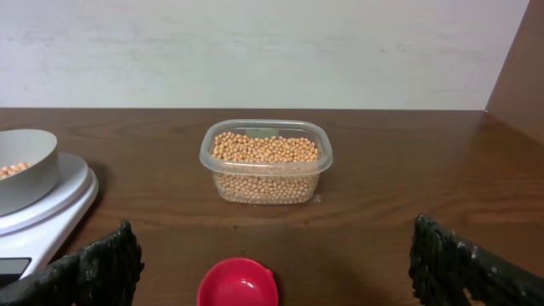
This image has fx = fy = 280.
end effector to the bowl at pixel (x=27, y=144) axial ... 22.6cm
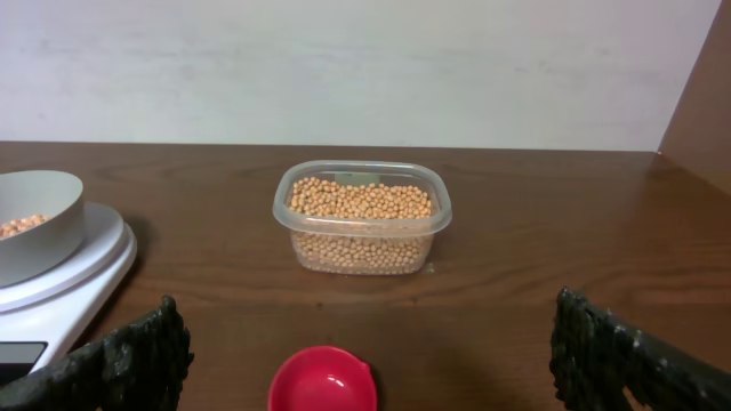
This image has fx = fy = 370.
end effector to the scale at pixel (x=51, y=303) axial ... 15.0cm
